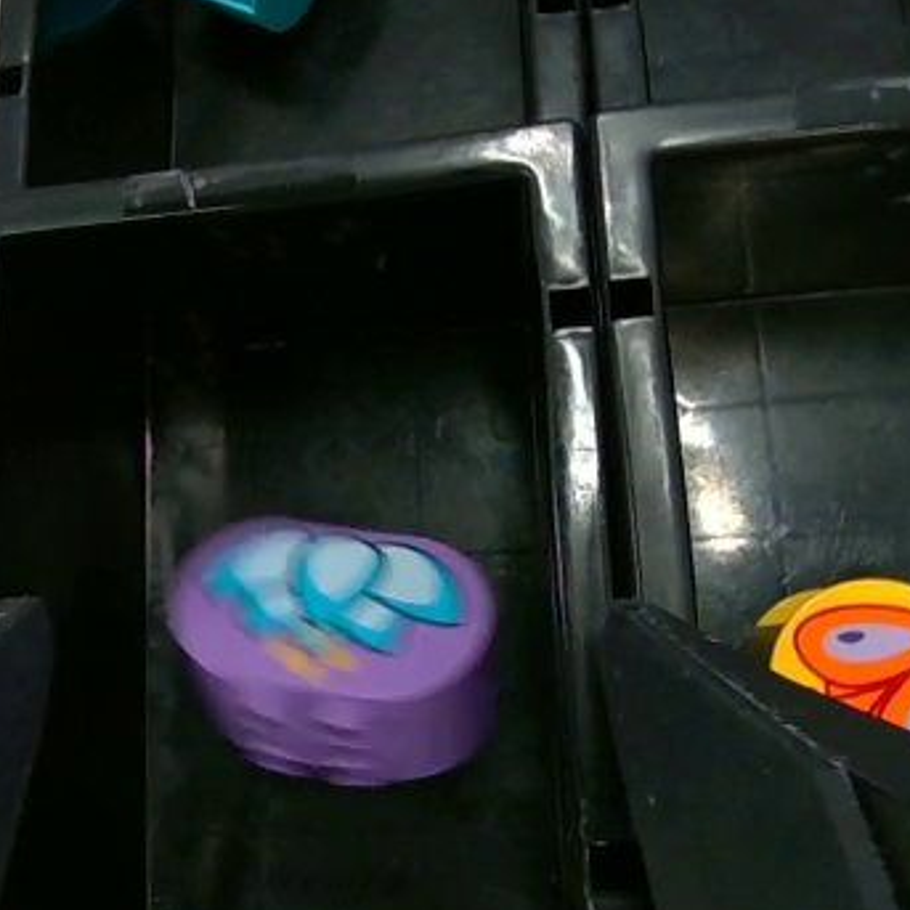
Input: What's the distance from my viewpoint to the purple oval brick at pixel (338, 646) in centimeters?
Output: Approx. 19.8 cm.
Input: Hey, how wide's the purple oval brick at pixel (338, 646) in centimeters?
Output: Approx. 5.9 cm.
